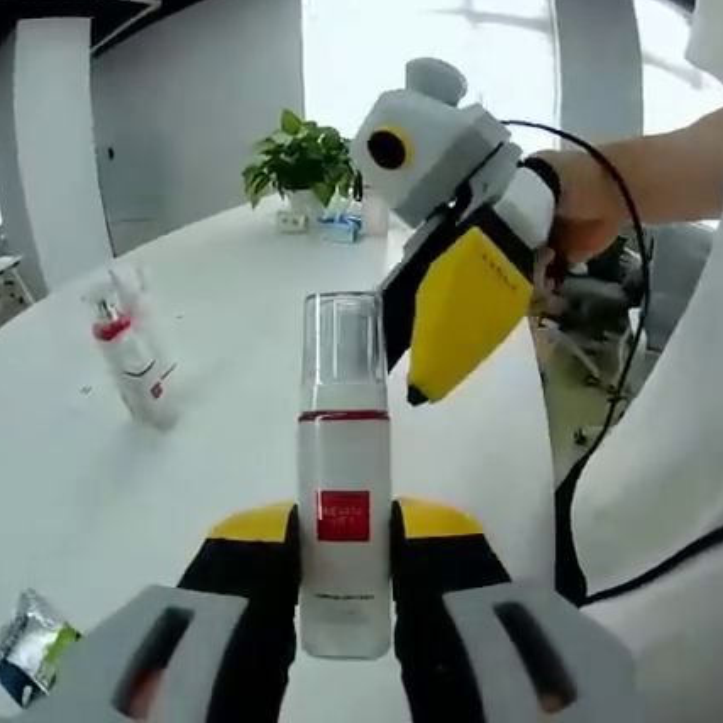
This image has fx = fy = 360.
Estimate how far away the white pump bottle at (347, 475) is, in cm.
10.6
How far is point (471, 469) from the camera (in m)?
0.311
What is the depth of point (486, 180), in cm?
13.6
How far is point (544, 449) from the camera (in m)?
0.320
